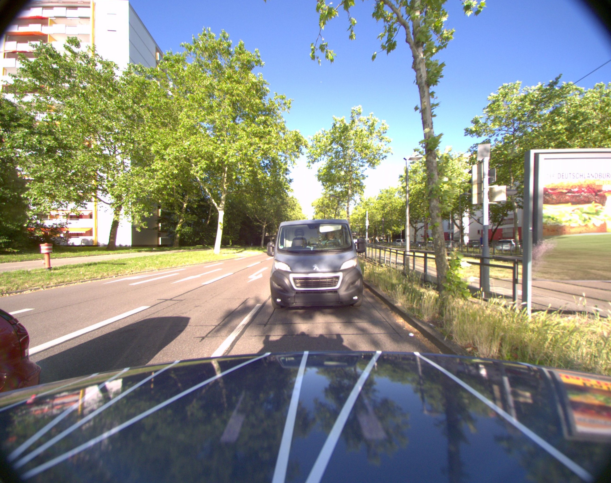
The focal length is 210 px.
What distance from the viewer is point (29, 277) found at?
8.81m

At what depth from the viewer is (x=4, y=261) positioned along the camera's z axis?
12140mm

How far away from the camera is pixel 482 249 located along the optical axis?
5.48 meters

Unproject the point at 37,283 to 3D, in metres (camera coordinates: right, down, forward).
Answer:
(-10.37, 1.53, 8.27)

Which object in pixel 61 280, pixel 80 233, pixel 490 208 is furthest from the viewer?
pixel 80 233

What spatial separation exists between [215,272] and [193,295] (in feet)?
18.0

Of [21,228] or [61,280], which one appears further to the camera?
[21,228]

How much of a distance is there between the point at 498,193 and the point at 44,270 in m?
18.2

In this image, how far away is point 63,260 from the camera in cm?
1423

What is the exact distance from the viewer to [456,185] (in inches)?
166

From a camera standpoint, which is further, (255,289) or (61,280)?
(61,280)

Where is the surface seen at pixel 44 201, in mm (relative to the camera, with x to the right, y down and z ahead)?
(-18290, -2975, 14959)

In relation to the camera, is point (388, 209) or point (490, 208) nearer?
point (490, 208)

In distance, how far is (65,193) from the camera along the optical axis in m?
13.7

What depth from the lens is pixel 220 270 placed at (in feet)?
44.6

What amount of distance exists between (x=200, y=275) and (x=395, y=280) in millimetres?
9849

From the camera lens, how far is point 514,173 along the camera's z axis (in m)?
18.0

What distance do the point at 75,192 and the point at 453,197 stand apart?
21034 mm

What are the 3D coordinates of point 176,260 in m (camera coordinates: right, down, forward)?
(-10.08, 1.29, 16.63)

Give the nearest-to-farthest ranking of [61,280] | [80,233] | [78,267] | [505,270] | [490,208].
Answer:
[505,270] → [490,208] → [61,280] → [78,267] → [80,233]

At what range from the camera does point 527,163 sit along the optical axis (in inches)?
131

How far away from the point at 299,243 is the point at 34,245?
22.4 meters

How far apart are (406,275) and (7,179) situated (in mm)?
23927
